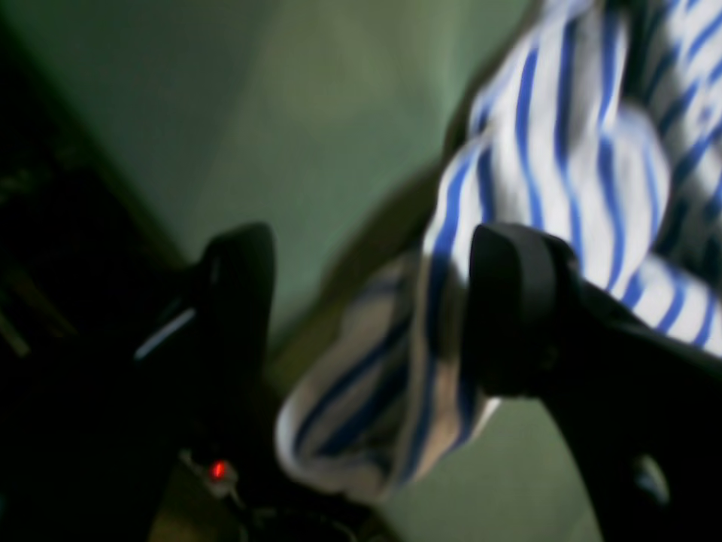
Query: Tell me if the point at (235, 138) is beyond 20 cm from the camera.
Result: No.
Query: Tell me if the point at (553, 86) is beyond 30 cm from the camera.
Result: No.
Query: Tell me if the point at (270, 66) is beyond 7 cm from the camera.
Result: Yes.
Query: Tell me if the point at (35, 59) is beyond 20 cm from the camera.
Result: No.
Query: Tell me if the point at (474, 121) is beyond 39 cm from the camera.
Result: No.
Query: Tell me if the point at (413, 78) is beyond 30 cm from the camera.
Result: No.
